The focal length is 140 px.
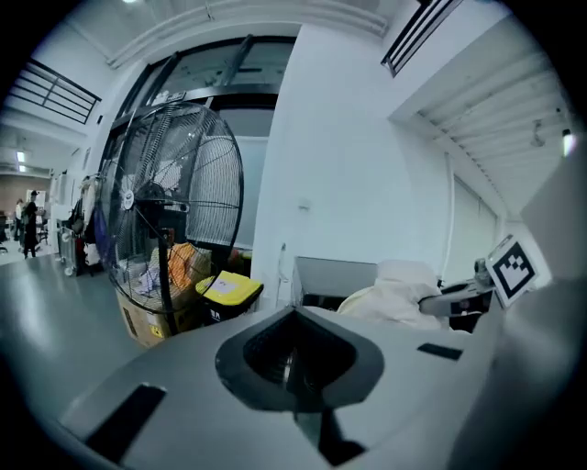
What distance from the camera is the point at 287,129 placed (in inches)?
40.00

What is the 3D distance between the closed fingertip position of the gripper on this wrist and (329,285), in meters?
0.397

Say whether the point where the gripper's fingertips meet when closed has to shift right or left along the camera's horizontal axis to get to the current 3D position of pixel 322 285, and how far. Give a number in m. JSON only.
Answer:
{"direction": "right", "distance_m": 0.101}

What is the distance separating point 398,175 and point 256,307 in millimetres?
1799

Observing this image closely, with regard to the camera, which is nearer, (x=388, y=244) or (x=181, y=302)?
(x=181, y=302)

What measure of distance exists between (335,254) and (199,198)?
61.00 inches

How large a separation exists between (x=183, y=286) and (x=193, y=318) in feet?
1.026

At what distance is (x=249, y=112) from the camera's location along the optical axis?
134.6 cm

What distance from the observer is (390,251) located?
115.9 centimetres

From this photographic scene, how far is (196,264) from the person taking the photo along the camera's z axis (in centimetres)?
101.1

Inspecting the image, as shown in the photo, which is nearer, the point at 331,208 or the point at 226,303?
the point at 226,303

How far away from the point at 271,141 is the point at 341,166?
24.87 inches

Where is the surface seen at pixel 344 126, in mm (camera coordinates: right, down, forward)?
(493, -1032, 1027)

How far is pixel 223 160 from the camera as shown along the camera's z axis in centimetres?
134.2

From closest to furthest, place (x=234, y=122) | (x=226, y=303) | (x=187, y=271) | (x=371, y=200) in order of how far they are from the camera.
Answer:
(x=226, y=303) < (x=187, y=271) < (x=371, y=200) < (x=234, y=122)

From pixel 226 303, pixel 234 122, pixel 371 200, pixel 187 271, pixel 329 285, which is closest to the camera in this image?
pixel 329 285

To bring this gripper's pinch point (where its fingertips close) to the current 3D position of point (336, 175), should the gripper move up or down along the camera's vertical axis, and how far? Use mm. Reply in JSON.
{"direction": "up", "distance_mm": 577}

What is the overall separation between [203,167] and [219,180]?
290 millimetres

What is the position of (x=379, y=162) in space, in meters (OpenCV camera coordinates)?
(0.826, -0.704, 1.076)

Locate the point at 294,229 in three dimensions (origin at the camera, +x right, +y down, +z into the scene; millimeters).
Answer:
(32, -65, 1107)

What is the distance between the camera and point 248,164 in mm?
1347

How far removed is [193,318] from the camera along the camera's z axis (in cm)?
91.7

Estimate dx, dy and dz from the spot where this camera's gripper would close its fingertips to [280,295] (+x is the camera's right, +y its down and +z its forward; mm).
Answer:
(-85, 359, 847)

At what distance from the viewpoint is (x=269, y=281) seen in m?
1.124

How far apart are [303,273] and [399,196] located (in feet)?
4.139

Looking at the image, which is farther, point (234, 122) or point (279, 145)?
point (234, 122)

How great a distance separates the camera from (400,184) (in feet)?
3.623
